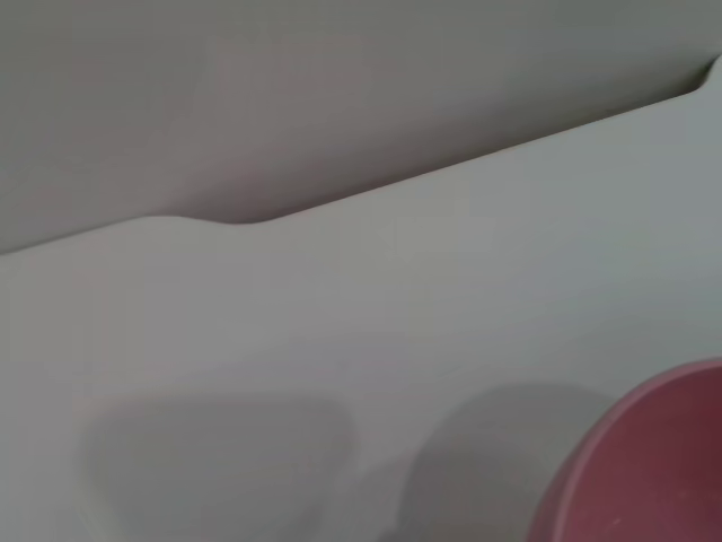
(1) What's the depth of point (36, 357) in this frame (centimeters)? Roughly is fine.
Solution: 29 centimeters
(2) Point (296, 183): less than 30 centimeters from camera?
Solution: No
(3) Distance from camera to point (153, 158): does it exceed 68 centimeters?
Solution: No
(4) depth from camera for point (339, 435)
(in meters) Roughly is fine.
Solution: 0.29 meters
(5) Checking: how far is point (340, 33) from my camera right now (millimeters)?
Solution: 304 millimeters
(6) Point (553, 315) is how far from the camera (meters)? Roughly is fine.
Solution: 0.33 meters
